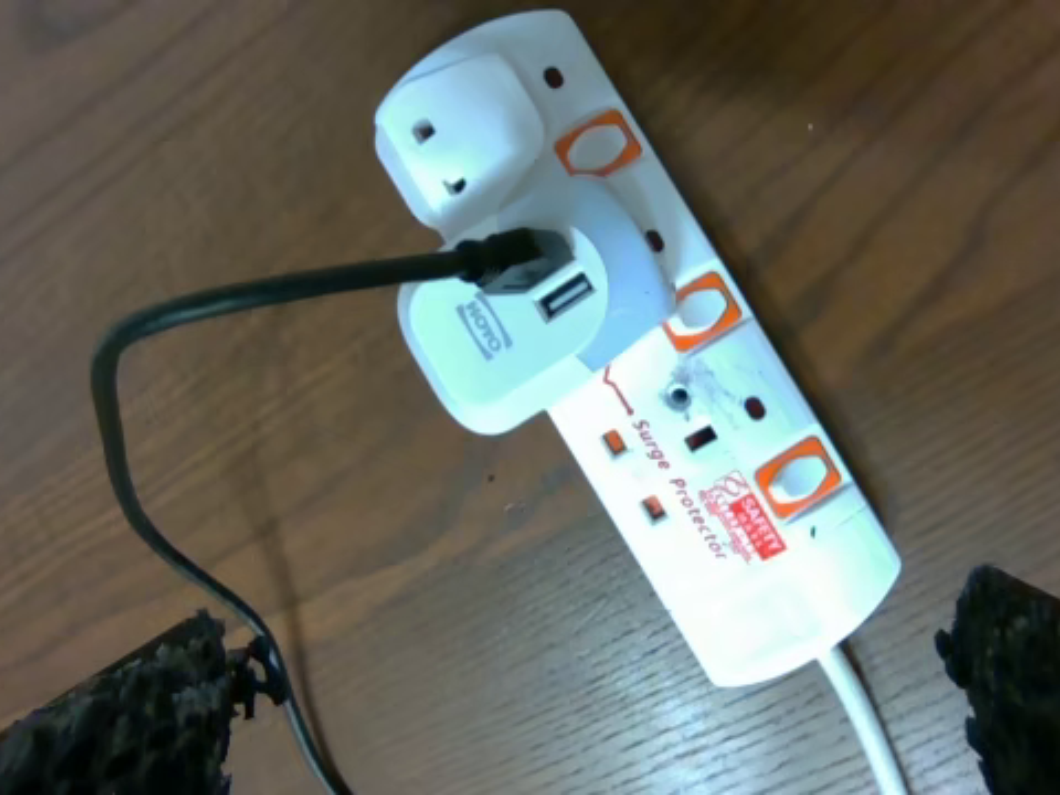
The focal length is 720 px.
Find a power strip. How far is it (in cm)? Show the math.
Pixel: (698, 442)
Edges: (419, 65), (790, 669)
Apparent size = √((790 − 419)² + (669 − 65)²) = 709 px
Real size ≈ 20.8 cm
Depth = focal length × real size ÷ apparent size = 720 × 20.8 ÷ 709 = 21.1 cm
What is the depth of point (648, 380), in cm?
20.9
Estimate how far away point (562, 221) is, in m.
0.174
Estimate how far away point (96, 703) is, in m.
0.070
